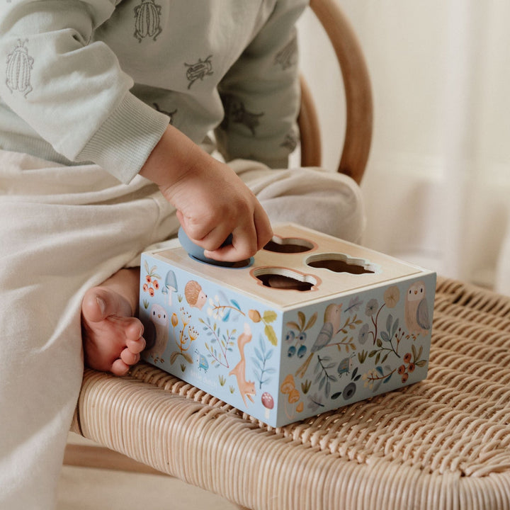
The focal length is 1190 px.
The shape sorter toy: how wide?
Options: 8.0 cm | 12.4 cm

12.4 cm

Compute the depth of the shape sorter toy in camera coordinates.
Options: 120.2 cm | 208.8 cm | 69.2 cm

69.2 cm

